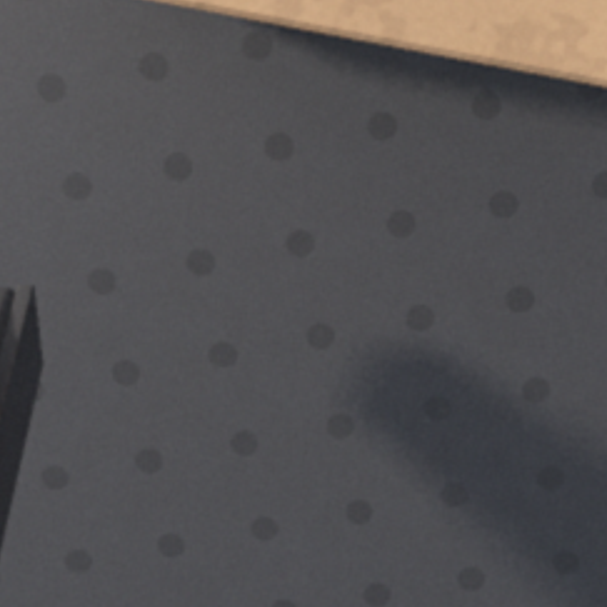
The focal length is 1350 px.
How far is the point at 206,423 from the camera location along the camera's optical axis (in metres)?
0.172

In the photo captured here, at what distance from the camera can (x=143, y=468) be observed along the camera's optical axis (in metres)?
0.175

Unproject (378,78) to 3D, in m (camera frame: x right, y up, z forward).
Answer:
(0.009, 0.026, 0.156)

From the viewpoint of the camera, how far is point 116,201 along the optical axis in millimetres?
162

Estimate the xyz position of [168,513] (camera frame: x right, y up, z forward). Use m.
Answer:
(-0.017, -0.027, 0.177)

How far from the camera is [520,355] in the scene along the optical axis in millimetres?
169

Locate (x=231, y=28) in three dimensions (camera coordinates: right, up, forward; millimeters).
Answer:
(-8, 32, 154)

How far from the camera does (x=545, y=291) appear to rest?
166mm

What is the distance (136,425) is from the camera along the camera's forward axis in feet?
0.566

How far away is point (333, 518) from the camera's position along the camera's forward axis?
0.177 meters

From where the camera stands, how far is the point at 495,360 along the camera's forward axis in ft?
0.555

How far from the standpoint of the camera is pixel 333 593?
18.1 cm
